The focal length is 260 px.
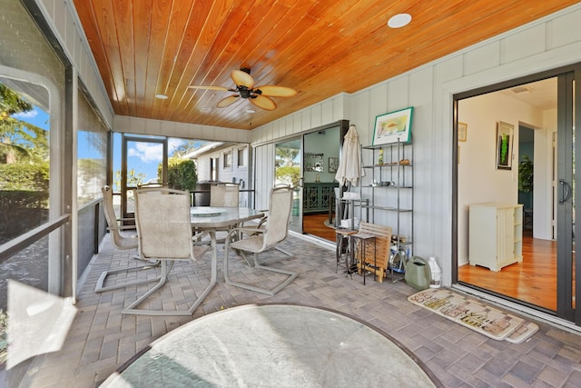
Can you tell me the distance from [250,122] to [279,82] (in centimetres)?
271

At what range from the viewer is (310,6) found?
83.7 inches

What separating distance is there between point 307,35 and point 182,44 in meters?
1.31

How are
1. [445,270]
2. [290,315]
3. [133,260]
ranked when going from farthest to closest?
[133,260], [445,270], [290,315]

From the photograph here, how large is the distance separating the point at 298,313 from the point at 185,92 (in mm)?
4084

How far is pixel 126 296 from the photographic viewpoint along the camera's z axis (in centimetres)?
259

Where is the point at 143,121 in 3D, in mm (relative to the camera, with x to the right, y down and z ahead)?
(-3392, -1680, 6109)

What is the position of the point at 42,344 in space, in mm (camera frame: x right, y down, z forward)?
(-1675, 1016, 1781)

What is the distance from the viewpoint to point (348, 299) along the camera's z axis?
2570mm

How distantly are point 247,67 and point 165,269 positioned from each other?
2.56m

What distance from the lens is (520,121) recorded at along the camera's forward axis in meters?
4.46

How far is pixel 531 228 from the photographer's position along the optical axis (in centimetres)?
591

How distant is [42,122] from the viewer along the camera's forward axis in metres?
1.83

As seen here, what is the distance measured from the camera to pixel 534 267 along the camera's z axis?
11.5ft

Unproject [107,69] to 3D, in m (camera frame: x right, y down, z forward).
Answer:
(-2.36, -1.60, 3.40)

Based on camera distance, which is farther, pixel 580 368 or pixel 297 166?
pixel 297 166

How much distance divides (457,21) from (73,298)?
420 centimetres

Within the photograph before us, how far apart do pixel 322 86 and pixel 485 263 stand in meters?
3.33

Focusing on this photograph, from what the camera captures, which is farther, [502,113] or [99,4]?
[502,113]

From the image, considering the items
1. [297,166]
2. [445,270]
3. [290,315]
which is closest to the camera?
[290,315]

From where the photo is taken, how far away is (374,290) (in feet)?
9.19

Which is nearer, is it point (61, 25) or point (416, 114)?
point (61, 25)

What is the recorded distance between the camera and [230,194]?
4.50 m
